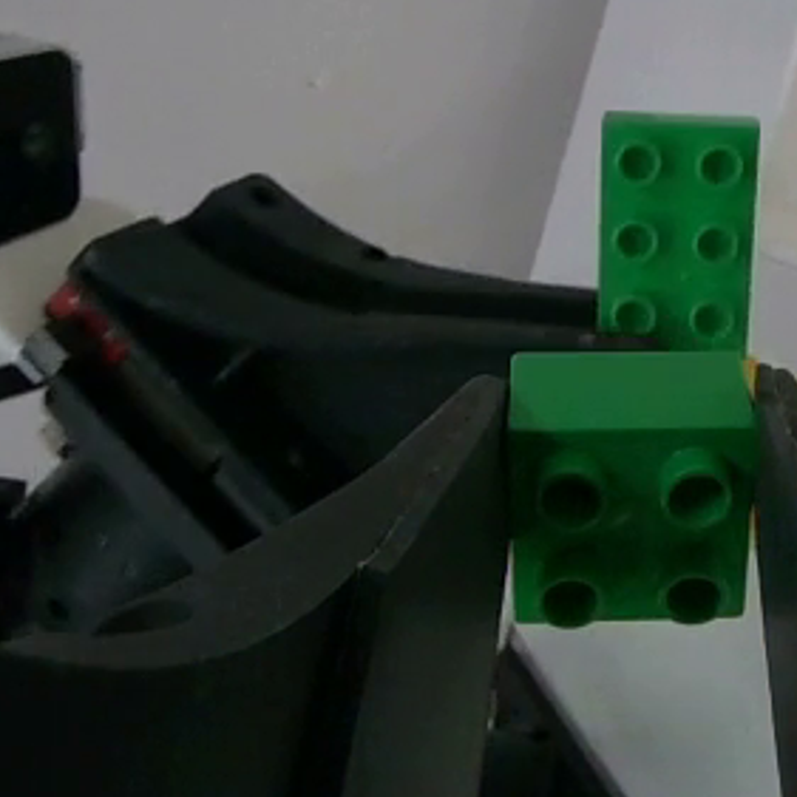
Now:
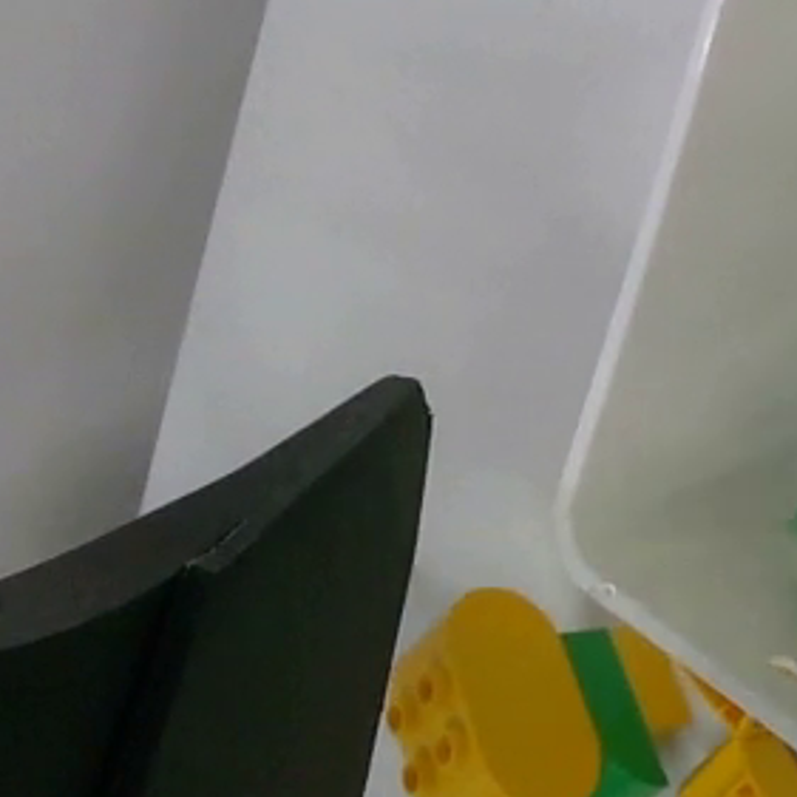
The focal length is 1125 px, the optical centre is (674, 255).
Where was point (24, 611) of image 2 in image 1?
on the gripper
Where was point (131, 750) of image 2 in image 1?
on the gripper
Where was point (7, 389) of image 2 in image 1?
hidden
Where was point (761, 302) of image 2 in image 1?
out of view
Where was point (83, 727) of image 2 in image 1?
on the gripper
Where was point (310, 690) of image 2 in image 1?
on the gripper
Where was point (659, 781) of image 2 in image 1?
out of view
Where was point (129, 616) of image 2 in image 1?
on the gripper
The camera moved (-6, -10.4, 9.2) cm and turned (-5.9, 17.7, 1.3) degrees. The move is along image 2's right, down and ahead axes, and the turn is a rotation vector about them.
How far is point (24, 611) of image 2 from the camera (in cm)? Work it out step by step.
In image 1: it moves with the camera, so can't triangulate
Estimated depth ≈ 7.5 cm
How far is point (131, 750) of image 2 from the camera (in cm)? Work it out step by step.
In image 1: it moves with the camera, so can't triangulate
Estimated depth ≈ 7.2 cm
